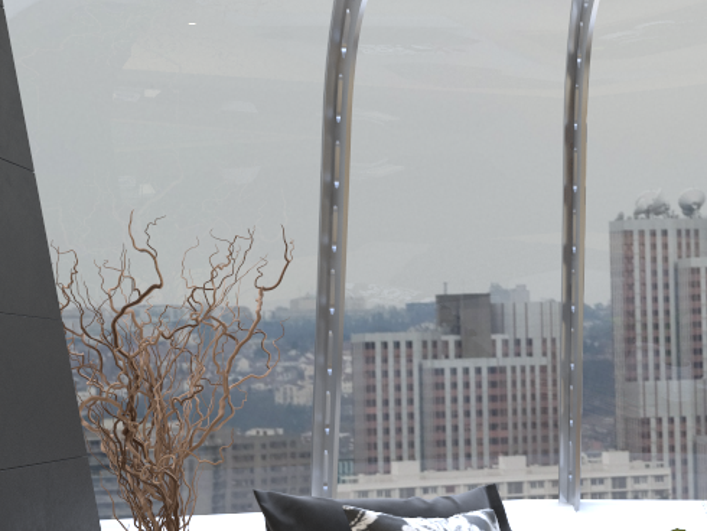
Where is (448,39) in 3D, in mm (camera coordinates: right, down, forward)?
(436, -1033, 5911)

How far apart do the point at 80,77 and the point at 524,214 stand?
7.05 feet

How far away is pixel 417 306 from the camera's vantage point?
6.22 m

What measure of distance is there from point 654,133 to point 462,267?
112 cm

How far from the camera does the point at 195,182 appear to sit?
19.4ft

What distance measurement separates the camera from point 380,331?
245 inches

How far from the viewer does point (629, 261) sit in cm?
622

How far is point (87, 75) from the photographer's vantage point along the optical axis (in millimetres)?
5727

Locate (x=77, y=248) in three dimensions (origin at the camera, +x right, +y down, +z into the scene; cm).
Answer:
(-123, -7, 588)

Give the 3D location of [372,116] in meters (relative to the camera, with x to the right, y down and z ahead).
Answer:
(0.09, -0.69, 5.99)

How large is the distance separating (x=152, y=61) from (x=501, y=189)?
173 cm

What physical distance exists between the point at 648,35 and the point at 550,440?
6.85 ft

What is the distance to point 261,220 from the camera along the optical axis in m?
6.00

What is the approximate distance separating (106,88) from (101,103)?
66 millimetres

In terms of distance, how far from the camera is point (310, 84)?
5.91 m

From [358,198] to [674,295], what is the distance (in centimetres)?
162

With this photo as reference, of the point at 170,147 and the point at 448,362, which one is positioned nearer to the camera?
the point at 170,147

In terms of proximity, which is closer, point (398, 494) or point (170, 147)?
point (170, 147)

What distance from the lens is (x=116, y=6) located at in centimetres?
559

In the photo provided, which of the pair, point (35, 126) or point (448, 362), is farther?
point (448, 362)

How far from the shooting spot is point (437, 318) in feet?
20.5
